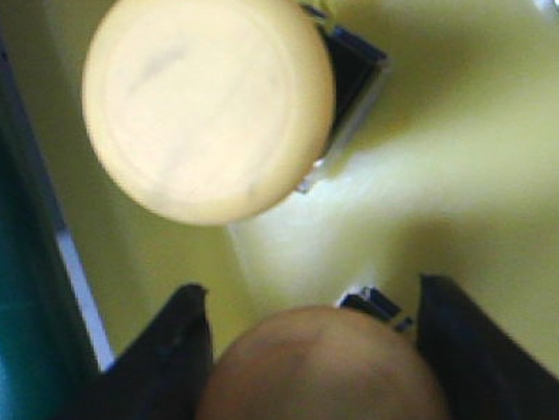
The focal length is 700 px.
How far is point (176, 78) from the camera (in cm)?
10.2
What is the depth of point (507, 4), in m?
0.168
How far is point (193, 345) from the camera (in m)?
0.095
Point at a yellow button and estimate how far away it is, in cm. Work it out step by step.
Pixel: (210, 84)
Opposite edges: (82, 95), (334, 95)
Size in pixels = 334 - 82 = 252 px
Real size: about 3.9 cm
Distance from the camera = focal length * real size / size in pixels = 700 * 3.9 / 252 = 10.8 cm
